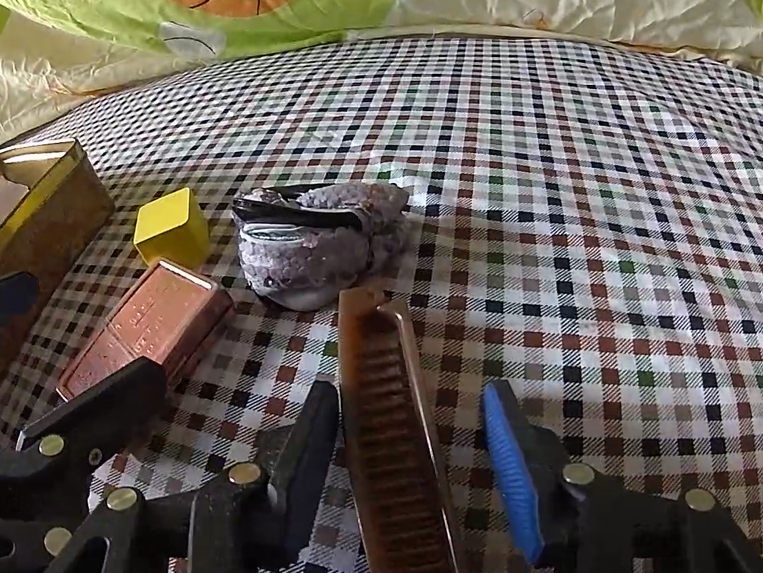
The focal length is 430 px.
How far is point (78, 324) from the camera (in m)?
0.158
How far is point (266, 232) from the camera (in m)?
0.137
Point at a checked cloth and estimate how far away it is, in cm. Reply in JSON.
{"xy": [641, 239], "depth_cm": 16.4}
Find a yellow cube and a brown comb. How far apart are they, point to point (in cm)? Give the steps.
Yellow cube: pixel (170, 229), depth ≈ 15.8 cm
Brown comb: pixel (392, 447), depth ≈ 10.6 cm
Gap across the image ≈ 11.6 cm
Depth gap = 15.8 - 10.6 = 5.2 cm
Straight-line distance = √(gap across the image² + depth gap²) = √(11.6² + 5.2²) = 12.7 cm
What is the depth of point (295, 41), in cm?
33.1
